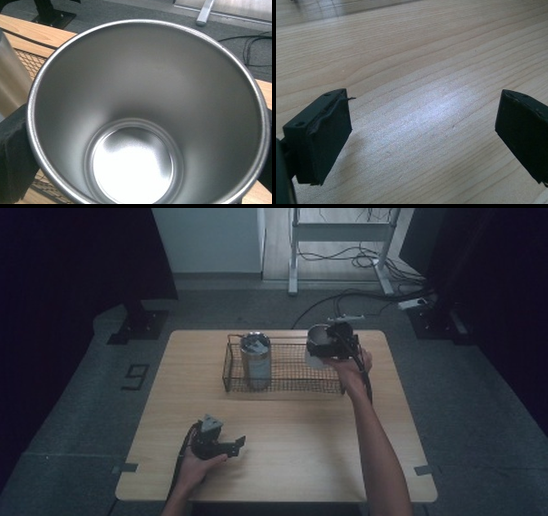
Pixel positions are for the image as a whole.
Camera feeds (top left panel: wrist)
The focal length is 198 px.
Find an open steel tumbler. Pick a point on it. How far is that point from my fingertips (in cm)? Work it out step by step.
Where the fingertips would meet: at (137, 106), depth ≈ 11.2 cm
Open steel tumbler: at (148, 118), depth ≈ 11.5 cm
Forward = object depth − fingertip depth = 11.5 − 11.2 = 0.3 cm
Right of the fingertips ≈ 0.6 cm
Down from the fingertips ≈ 0.7 cm
Total distance = √(forward² + right² + down²) = √(0.3² + 0.6² + 0.7²) = 1.0 cm
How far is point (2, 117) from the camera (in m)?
0.20
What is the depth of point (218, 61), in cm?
8.0
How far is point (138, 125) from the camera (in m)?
0.12
